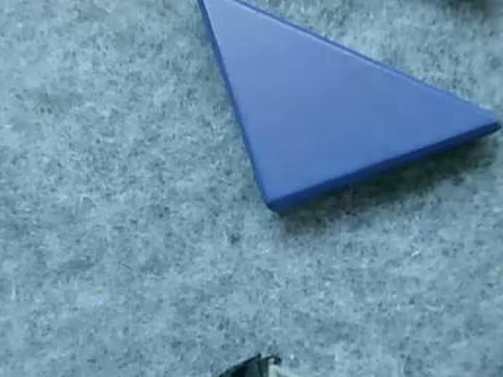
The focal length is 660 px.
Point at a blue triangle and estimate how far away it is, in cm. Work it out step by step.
Pixel: (330, 116)
Endpoints: (279, 210), (349, 51)
Size in pixels = √((349 - 279)² + (210 - 51)²) = 174 px
Physical size ≈ 3.3 cm
Depth = focal length × physical size / size in pixels = 660 × 3.3 / 174 = 12.5 cm
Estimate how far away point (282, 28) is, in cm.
12.6
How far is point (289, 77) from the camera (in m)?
0.126
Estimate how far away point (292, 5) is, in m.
0.136
